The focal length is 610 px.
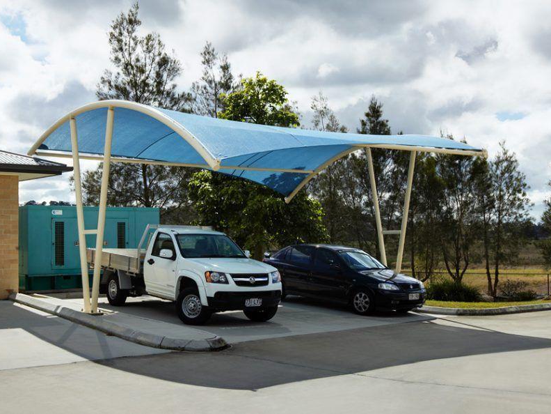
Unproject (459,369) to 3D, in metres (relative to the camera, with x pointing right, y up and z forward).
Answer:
(2.48, -2.19, 8.29)

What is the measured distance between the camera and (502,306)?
1589 cm

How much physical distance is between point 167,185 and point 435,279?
14.1 m

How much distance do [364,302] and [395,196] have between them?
832 inches

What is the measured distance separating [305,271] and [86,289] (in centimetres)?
549

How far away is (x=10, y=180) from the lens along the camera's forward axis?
14.7 meters

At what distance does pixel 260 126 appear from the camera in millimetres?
14763

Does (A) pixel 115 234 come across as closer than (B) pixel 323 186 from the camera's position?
Yes

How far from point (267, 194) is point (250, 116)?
2.92 meters

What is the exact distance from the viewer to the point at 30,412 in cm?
604

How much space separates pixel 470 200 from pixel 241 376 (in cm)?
3071

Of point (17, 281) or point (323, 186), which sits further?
point (323, 186)

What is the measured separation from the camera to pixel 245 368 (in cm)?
837

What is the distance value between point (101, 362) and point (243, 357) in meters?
2.05

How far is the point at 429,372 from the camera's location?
8.12 metres

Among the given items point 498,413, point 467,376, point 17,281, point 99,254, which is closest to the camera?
point 498,413

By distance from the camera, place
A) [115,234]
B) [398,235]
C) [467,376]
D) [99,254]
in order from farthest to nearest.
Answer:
[398,235], [115,234], [99,254], [467,376]

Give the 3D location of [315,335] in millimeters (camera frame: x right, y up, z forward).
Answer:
(731, -2348, 11241)

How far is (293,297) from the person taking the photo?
1719cm

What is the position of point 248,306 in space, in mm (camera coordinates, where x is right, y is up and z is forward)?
(-525, -1890, 11707)

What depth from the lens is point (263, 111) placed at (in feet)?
71.7

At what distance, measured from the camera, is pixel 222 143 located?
37.0 ft

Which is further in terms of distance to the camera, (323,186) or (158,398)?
(323,186)
